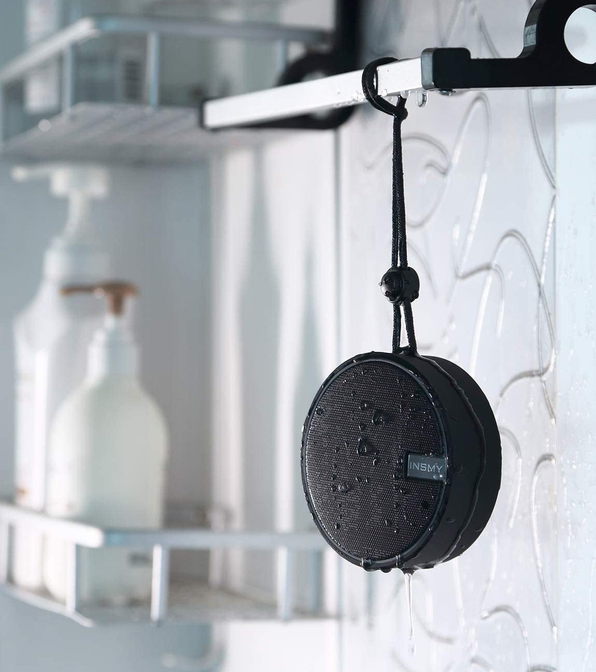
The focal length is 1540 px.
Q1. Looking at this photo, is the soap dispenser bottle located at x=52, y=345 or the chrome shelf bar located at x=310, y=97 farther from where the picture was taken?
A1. The soap dispenser bottle is deeper.

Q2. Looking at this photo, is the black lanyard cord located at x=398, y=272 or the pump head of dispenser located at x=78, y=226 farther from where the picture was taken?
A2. The pump head of dispenser is deeper.

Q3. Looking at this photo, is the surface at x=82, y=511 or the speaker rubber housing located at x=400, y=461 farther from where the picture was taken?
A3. The surface at x=82, y=511 is deeper.

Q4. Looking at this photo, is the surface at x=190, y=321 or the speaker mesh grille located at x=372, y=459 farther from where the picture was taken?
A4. The surface at x=190, y=321 is deeper.

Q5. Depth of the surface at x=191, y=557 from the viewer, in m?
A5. Looks like 0.993 meters.

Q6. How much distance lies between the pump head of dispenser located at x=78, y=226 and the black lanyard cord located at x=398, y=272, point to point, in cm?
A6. It's about 38.4 centimeters.

